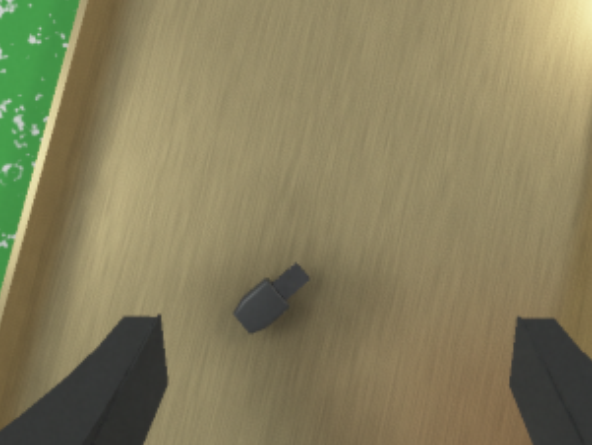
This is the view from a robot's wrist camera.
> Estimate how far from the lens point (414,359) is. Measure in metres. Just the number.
0.233
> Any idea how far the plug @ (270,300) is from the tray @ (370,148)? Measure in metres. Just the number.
0.069
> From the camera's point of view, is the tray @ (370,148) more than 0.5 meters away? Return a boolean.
false
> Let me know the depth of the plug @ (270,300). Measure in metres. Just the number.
0.221
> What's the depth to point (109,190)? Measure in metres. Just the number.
0.232
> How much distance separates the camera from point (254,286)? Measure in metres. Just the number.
0.226
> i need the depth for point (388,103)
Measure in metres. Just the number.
0.233
